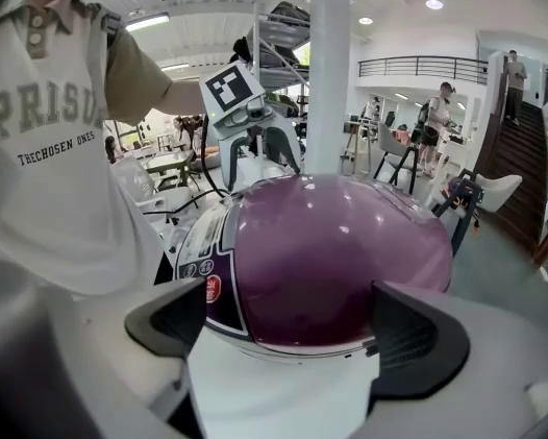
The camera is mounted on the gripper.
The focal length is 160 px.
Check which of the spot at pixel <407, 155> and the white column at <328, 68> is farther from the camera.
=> The spot at pixel <407, 155>
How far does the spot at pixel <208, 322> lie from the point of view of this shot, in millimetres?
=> 105 mm
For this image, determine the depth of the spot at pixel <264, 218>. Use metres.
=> 0.160 m
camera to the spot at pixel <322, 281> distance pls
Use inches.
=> 4.1 in
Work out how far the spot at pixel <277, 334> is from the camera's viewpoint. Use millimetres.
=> 96 mm
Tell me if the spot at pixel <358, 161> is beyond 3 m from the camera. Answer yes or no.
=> No
